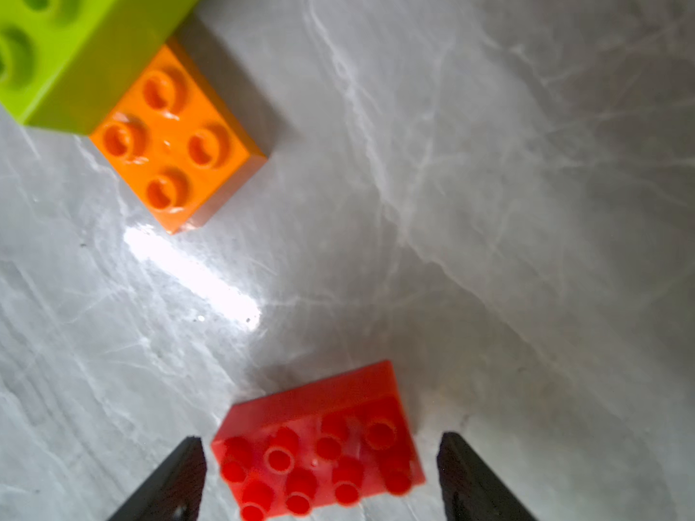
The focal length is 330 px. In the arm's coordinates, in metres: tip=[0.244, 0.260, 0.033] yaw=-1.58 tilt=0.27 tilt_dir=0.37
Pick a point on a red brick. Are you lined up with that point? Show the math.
Red brick: at (317, 458)
Going straight down, the gripper lands at: (316, 451)
Offset right in the image ≈ 0.001 m
Offset up in the image ≈ -0.002 m
Image right, in the arm's axes = (cos(yaw), sin(yaw)) = (cos(-1.58), sin(-1.58)) = (-0.009, -1.000)
Image up, in the arm's axes = (-sin(yaw), cos(yaw)) = (1.000, -0.009)
Move = offset right × image right + offset up × image up = 0.001 × (-0.009, -1.000) + (-0.002) × (1.000, -0.009) = (-0.002, -0.001) m
Goal = tip + move = (0.244, 0.260) + (-0.002, -0.001) = (0.242, 0.259) m
Length of the move = √((-0.002)² + (-0.001)²) = 0.002 m
Lined up (within 0.02 m)? 0.002 < 0.02, so yes
